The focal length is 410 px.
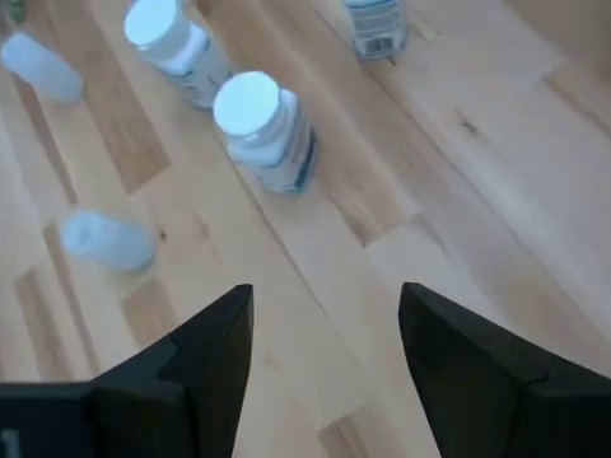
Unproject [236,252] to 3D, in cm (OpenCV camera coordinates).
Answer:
(-5.0, 1.7, 29.9)

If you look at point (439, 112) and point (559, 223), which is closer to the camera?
point (559, 223)

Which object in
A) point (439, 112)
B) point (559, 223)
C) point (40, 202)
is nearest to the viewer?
point (559, 223)

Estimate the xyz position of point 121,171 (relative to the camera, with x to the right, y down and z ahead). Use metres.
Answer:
(-0.157, -0.049, 0.346)

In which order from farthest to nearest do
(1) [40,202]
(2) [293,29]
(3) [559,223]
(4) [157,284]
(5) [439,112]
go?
(1) [40,202]
(2) [293,29]
(4) [157,284]
(5) [439,112]
(3) [559,223]

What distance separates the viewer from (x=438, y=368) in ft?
0.27

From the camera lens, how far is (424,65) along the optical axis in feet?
0.97

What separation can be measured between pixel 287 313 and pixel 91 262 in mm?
174

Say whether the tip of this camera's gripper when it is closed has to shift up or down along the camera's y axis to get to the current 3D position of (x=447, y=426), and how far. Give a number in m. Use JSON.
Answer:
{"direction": "down", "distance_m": 0.019}

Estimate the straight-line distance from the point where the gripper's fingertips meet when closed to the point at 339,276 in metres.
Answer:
0.17

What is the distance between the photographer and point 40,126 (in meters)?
0.39

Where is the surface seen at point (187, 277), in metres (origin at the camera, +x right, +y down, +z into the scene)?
(-0.088, 0.036, 0.304)

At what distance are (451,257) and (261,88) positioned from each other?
0.498ft

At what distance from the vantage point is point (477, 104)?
27.8cm

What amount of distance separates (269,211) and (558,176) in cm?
18.6

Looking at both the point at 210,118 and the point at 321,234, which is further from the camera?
the point at 210,118

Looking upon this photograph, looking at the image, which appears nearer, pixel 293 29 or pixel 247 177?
pixel 247 177

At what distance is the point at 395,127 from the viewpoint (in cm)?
29.0

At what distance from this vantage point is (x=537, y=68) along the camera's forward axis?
27.4cm

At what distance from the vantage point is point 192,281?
11.89 inches

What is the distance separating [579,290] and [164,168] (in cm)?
29.9

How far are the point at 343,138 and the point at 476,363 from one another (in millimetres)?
245

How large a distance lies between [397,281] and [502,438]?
20.2 cm

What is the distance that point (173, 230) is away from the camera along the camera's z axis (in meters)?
0.32

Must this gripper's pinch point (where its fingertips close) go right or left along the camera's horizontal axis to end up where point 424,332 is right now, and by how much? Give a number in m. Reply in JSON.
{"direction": "right", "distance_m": 0.019}

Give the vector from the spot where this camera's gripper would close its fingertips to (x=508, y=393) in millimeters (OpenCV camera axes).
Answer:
(23, 5, -48)

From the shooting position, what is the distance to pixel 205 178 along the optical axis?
322mm
